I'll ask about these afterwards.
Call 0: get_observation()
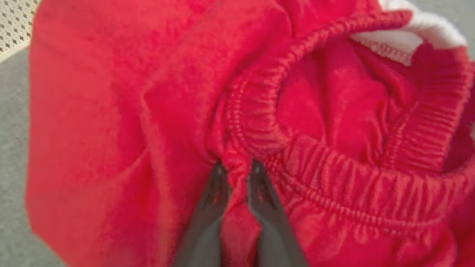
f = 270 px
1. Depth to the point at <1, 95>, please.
I'd estimate 0.11 metres.
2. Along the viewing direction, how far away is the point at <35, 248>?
About 0.10 metres from the camera.
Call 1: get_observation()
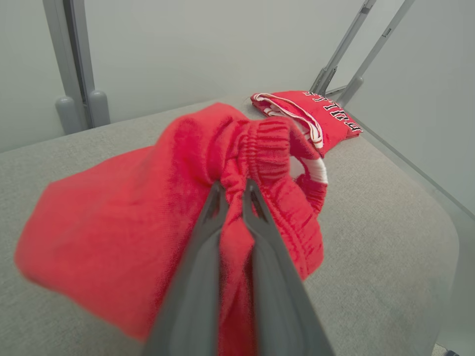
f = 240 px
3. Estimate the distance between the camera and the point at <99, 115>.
It's about 0.60 metres away.
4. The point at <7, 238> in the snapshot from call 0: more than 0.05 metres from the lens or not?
Yes
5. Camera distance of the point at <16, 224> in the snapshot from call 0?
I'd say 0.10 metres.
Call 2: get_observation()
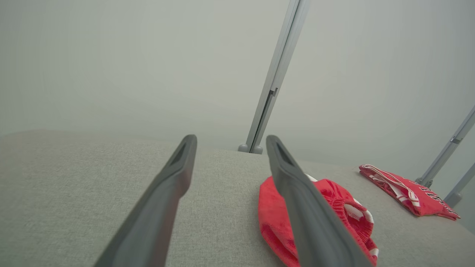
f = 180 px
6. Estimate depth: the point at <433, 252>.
Estimated at 0.31 metres.
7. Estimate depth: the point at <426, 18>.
0.64 metres or so.
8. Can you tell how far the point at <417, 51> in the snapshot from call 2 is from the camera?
About 0.70 metres from the camera.
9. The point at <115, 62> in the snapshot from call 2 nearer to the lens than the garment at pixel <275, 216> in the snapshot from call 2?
No
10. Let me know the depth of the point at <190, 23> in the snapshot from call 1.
The point at <190, 23> in the snapshot from call 1 sits about 0.56 metres away.
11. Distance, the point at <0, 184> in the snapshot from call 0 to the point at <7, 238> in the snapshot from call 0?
That's roughly 0.02 metres.
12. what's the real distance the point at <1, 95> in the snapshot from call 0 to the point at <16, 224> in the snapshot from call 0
My estimate is 0.05 metres.
